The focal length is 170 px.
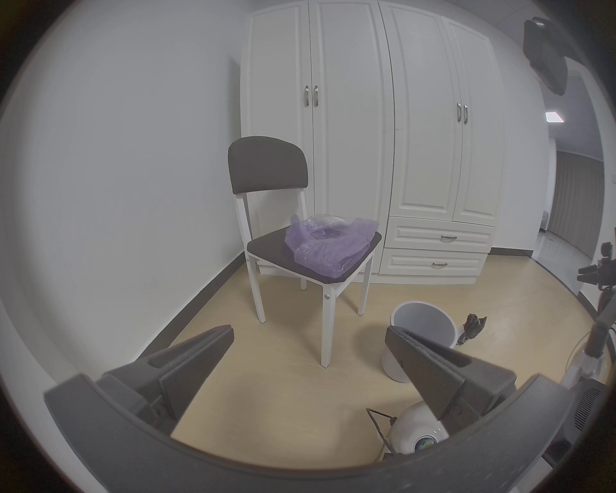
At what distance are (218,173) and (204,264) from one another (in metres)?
0.574

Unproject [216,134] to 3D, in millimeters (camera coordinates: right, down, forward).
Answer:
(-576, -716, 844)

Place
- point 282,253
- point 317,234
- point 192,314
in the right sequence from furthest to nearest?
point 192,314, point 317,234, point 282,253

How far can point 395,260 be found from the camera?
92.2 centimetres

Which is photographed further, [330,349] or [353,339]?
[353,339]

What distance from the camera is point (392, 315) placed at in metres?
0.485

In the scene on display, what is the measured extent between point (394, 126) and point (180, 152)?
104.7 centimetres

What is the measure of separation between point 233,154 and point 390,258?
3.071 ft

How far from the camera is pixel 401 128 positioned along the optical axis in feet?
2.060

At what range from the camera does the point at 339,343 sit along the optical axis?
0.648 metres

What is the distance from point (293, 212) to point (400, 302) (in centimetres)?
79.7

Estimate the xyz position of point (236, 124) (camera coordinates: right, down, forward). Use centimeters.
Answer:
(-54.0, -92.7, 101.8)

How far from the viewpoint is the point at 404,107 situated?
577 millimetres

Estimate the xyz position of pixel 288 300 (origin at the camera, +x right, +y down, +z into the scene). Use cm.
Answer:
(-11.1, 29.9, 91.7)

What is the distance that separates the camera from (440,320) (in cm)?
45.7

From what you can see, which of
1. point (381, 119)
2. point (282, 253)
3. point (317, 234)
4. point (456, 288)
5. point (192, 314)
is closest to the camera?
point (282, 253)

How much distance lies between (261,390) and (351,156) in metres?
1.059

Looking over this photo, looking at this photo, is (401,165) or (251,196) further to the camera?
(251,196)

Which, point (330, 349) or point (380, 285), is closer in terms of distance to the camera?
point (330, 349)

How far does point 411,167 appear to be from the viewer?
698 millimetres

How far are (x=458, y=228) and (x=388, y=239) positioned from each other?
0.451 meters

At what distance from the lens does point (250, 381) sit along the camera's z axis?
19.26 inches

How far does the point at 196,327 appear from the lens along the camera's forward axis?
2.293ft
